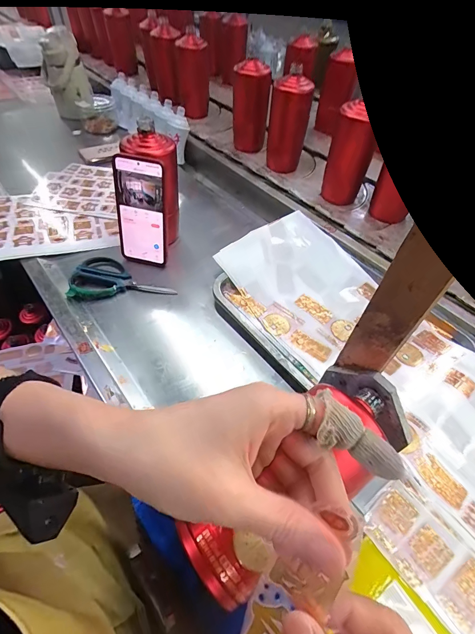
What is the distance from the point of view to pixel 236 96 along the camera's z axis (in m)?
0.773

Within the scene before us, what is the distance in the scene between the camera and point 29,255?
1.793 feet

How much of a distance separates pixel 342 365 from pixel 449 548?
0.206 m

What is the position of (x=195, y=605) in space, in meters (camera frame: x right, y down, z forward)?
(-0.034, 0.234, 0.264)

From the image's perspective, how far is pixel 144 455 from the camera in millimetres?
154

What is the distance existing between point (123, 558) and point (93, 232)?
51.8cm

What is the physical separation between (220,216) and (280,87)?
303 millimetres

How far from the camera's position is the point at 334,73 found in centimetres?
85.9

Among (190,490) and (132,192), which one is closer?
(190,490)

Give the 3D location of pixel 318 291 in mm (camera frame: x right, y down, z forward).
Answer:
(137, -43, 550)

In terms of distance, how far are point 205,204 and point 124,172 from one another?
0.260 m

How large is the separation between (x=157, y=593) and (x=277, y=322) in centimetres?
33.9

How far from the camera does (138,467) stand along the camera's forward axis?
0.513 ft

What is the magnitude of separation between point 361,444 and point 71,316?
1.430 ft

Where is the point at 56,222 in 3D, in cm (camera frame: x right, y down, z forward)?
(-35.0, -18.3, 62.9)

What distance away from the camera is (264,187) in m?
0.713

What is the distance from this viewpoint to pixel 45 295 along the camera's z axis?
491 millimetres

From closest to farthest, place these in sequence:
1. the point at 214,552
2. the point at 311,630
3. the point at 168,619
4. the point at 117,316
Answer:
the point at 311,630
the point at 214,552
the point at 168,619
the point at 117,316

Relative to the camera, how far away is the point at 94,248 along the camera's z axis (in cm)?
59.1

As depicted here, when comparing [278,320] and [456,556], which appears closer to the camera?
[456,556]

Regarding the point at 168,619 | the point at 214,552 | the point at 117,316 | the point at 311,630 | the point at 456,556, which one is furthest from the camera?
the point at 117,316

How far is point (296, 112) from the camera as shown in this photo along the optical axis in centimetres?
71.3

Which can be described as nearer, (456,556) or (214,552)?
(214,552)
